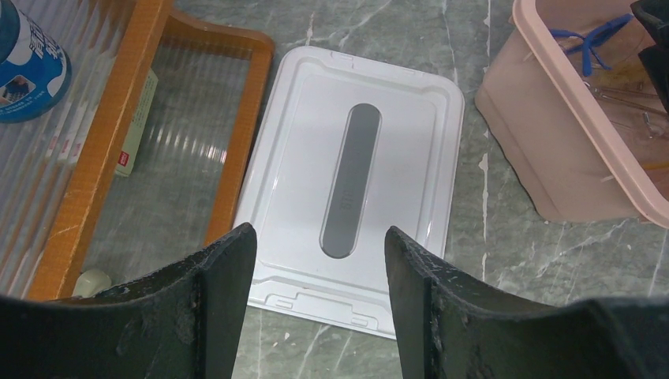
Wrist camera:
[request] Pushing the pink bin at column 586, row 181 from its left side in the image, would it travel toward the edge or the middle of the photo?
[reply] The edge
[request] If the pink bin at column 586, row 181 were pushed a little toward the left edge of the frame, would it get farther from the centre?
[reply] No
